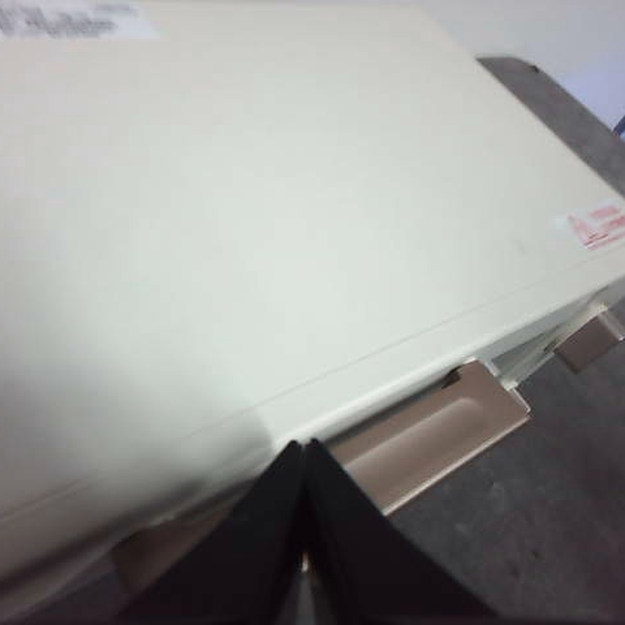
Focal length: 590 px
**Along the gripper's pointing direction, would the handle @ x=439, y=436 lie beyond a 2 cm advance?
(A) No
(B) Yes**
B

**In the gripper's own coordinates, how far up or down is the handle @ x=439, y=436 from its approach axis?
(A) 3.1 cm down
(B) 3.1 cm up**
A

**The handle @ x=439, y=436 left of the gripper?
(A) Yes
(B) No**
B

